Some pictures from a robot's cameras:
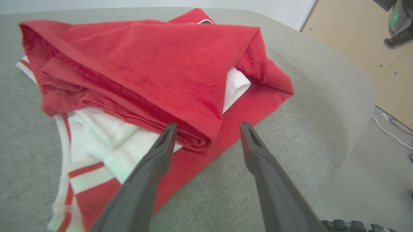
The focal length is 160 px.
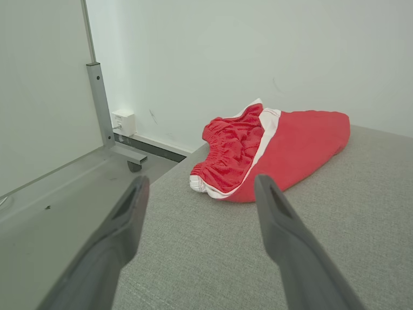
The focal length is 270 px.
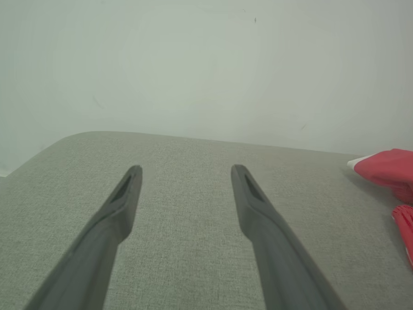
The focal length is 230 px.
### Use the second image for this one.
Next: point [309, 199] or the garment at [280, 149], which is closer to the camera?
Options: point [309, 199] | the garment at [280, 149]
point [309, 199]

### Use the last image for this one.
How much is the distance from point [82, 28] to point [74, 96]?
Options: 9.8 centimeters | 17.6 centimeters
17.6 centimeters

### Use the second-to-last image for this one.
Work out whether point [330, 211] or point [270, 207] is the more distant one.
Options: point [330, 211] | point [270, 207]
point [330, 211]

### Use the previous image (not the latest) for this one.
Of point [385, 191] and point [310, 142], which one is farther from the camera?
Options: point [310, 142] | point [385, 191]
point [310, 142]

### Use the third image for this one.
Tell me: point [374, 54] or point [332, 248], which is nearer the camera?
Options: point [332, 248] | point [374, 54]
point [332, 248]

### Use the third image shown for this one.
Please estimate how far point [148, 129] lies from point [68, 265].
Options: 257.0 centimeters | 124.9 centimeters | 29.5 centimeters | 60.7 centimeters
60.7 centimeters

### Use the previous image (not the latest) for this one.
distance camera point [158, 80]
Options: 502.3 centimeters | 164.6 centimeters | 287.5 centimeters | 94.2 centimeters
94.2 centimeters

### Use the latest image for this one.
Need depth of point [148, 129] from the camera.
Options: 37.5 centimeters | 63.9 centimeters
63.9 centimeters

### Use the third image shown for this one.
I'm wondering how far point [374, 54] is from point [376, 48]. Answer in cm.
1.4 centimeters

